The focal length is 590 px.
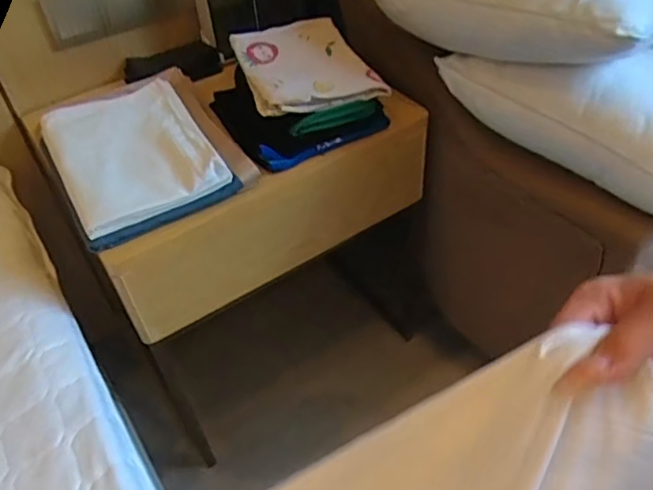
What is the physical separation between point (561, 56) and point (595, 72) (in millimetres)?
51

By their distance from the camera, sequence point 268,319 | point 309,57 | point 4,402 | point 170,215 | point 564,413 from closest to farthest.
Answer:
point 564,413 < point 4,402 < point 170,215 < point 309,57 < point 268,319

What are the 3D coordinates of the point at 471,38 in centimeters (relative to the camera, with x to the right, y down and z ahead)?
(21.1, -30.1, 85.7)

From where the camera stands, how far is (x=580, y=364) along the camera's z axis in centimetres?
28.5

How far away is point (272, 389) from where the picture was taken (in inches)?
49.14

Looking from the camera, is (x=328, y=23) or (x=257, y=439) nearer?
(x=328, y=23)

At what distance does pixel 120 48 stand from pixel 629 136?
0.850 meters

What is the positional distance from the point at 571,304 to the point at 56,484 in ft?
1.874

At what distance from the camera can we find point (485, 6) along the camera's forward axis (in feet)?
2.563

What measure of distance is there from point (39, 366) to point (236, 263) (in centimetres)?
30.8

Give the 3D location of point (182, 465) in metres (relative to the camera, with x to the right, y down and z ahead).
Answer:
(-0.298, 0.458, 1.228)

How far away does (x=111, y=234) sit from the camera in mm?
769

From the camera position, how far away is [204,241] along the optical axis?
0.854 metres

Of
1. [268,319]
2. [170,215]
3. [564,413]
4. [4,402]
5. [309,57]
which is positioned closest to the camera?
[564,413]

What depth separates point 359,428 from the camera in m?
1.177

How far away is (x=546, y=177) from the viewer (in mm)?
883

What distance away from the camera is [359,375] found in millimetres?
1237

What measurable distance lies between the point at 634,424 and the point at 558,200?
633mm

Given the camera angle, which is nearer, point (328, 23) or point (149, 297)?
point (149, 297)

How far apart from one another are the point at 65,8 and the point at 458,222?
76.5 centimetres

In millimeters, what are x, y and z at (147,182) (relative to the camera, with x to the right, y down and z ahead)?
(-242, -84, 794)

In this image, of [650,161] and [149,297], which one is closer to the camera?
[650,161]

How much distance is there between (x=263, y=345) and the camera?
1.232m
